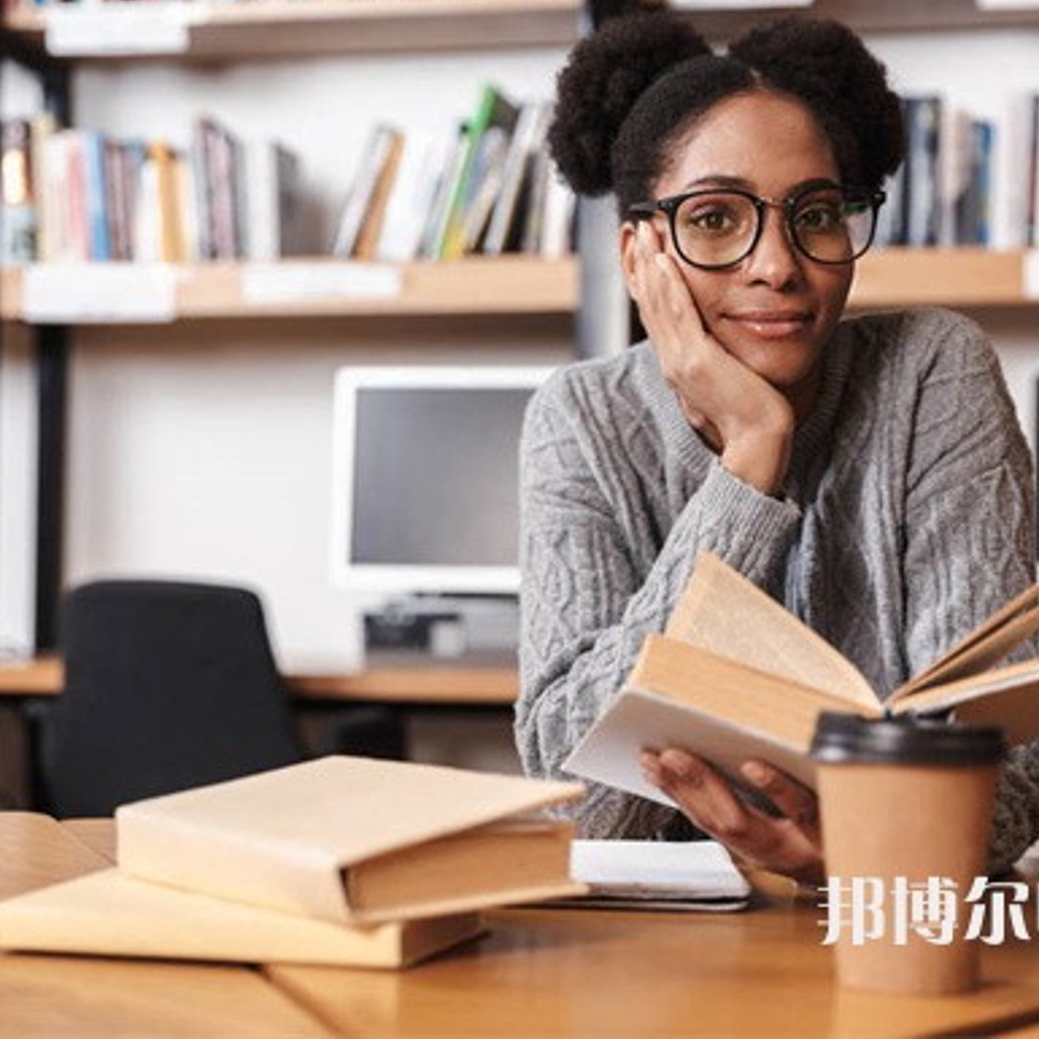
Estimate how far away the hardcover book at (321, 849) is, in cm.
93.8
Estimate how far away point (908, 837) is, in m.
0.845
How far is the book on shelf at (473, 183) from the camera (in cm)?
308.0
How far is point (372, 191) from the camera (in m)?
3.150
